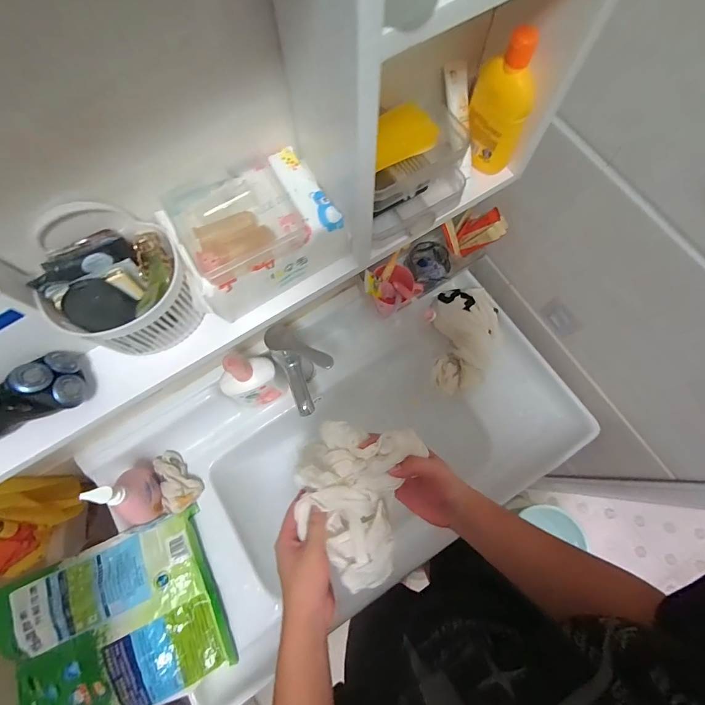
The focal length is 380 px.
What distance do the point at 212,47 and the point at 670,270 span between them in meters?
0.54

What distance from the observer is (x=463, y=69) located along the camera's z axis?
0.40 metres

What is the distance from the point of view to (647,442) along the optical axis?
2.063ft

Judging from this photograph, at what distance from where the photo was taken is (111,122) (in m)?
0.31

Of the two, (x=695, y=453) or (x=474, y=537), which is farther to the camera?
(x=695, y=453)

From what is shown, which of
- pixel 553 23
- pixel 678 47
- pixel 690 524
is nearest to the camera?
pixel 553 23

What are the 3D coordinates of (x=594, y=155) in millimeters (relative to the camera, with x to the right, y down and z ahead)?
(293, -238, 454)

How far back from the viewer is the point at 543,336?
713 mm

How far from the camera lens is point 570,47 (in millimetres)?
321

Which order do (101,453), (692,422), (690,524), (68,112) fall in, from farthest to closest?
1. (690,524)
2. (101,453)
3. (692,422)
4. (68,112)

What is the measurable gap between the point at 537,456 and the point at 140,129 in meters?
0.75

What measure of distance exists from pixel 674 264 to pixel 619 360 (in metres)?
0.20

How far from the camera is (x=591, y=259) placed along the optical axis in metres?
0.54

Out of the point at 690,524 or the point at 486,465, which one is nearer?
the point at 486,465

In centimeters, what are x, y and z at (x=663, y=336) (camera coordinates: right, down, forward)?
(42.0, -2.1, 50.7)

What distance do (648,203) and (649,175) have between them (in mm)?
30

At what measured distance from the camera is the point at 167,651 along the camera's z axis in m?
0.57

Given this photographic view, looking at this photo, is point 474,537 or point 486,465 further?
point 486,465

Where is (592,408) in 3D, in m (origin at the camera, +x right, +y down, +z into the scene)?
(0.447, 0.105, 0.700)

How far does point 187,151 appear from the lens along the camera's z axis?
1.162 ft

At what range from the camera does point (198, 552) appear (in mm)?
629

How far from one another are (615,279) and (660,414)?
0.23 metres

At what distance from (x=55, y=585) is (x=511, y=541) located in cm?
67.7
